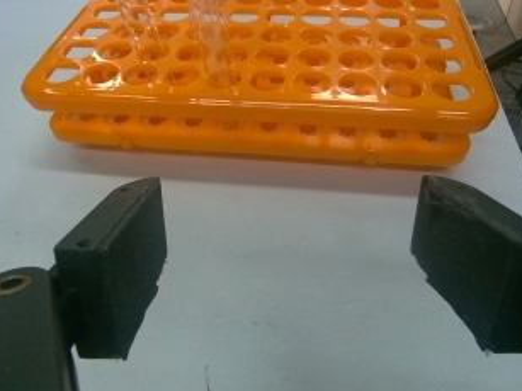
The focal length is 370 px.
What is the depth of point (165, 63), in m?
0.20
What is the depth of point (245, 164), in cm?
22.0
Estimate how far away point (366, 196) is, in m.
0.20
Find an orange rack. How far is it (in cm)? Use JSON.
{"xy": [359, 87], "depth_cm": 18.7}
